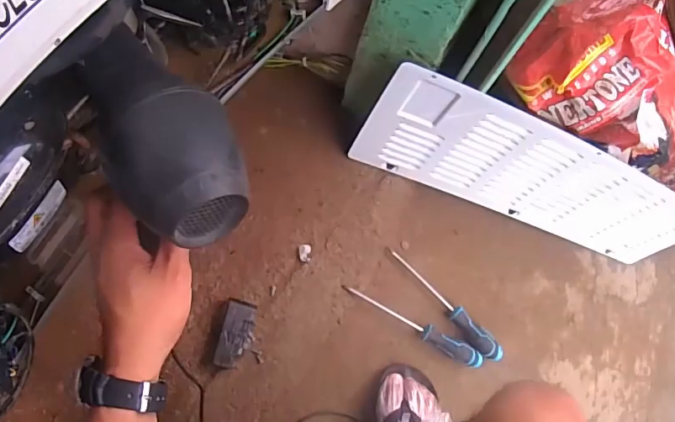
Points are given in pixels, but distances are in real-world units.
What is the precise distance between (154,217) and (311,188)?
1.831 ft

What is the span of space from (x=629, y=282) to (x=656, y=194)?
0.287m

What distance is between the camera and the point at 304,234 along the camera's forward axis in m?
0.813

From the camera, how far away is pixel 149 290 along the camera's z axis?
335 mm

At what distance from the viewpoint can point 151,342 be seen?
1.095 ft

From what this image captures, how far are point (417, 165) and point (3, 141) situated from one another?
624mm

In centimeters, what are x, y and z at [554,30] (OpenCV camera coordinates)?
(24.2, -21.9, 53.6)

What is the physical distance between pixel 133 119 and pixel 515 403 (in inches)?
12.86

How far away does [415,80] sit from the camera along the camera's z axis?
651mm

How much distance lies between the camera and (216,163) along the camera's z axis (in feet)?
0.949

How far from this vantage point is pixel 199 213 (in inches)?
11.37

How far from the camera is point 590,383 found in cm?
86.2

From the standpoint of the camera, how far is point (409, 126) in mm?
753

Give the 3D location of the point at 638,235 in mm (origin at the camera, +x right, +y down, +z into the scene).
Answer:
(552, 23, 843)

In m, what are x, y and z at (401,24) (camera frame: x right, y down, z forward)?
(0.076, -0.236, 0.619)

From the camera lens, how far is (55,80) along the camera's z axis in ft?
1.350

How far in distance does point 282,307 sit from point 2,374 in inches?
18.13
